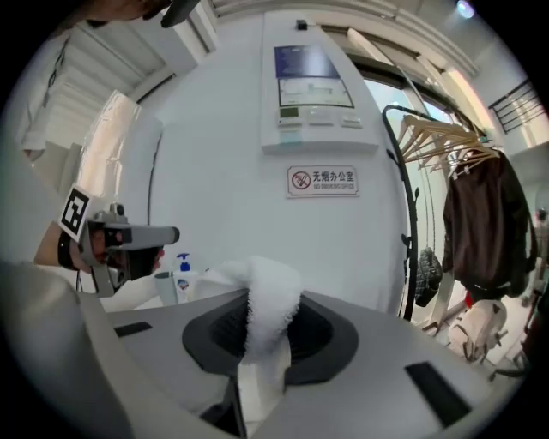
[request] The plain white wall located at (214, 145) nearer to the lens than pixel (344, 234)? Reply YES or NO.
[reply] NO
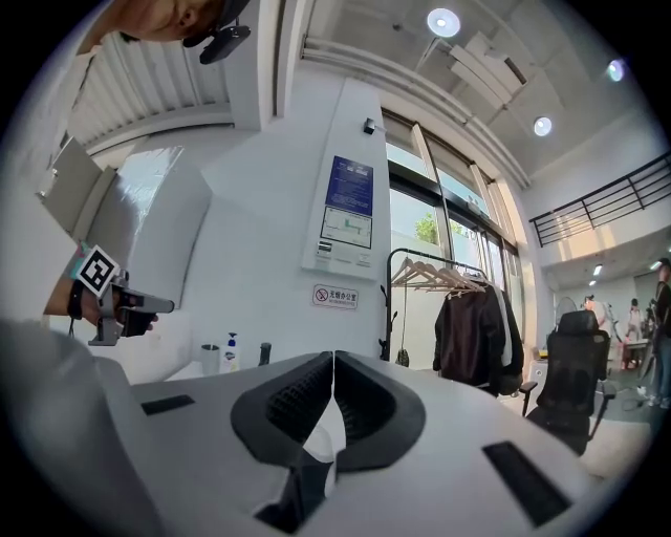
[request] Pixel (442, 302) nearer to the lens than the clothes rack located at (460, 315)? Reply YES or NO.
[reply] NO
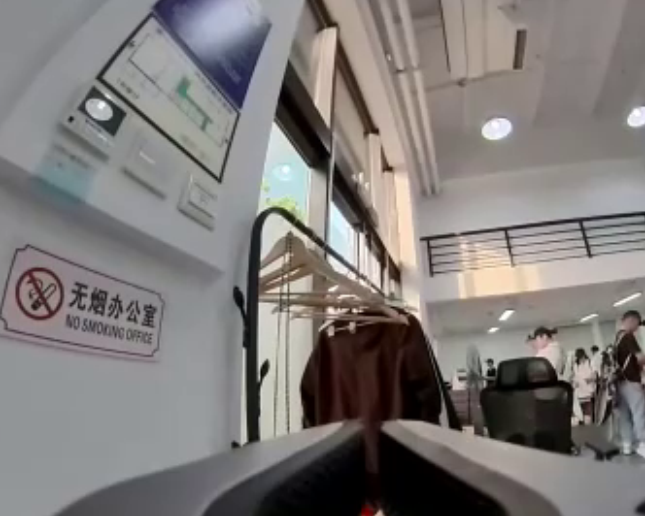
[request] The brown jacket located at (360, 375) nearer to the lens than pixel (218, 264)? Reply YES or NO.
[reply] NO
